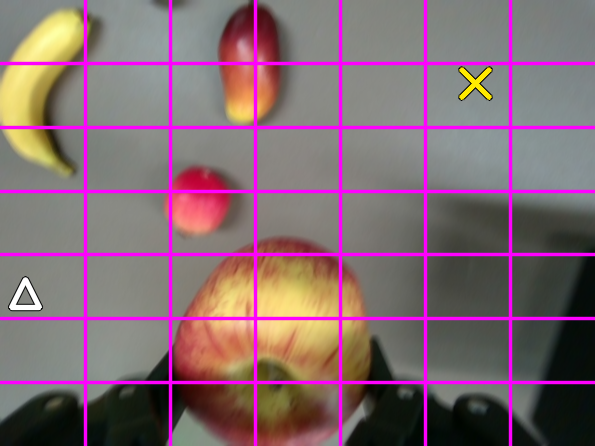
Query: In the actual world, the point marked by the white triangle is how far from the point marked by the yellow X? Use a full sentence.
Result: The vector from the point marked by the white triangle to the point marked by the yellow X has a length of 676 millimetres.
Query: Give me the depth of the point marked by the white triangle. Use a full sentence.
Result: The point marked by the white triangle appears at a camera distance of 524 millimetres.
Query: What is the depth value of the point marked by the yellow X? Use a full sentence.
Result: The point marked by the yellow X has a depth from the camera of 425 millimetres.
